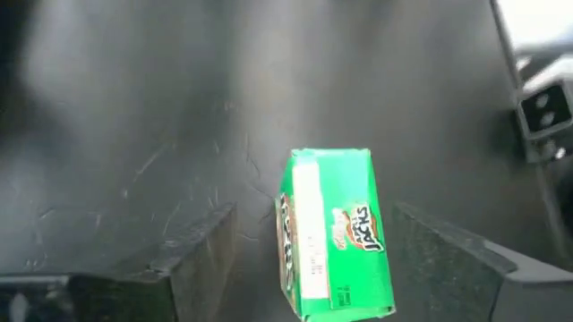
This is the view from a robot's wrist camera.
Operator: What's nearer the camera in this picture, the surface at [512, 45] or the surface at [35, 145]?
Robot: the surface at [35, 145]
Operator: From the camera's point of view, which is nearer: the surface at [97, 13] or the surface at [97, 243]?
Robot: the surface at [97, 243]
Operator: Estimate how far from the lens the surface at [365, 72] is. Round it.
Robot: about 30 cm
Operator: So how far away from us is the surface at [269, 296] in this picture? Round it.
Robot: about 23 cm
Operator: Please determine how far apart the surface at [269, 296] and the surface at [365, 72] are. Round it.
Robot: about 23 cm
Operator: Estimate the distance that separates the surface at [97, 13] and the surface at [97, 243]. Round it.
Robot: about 22 cm
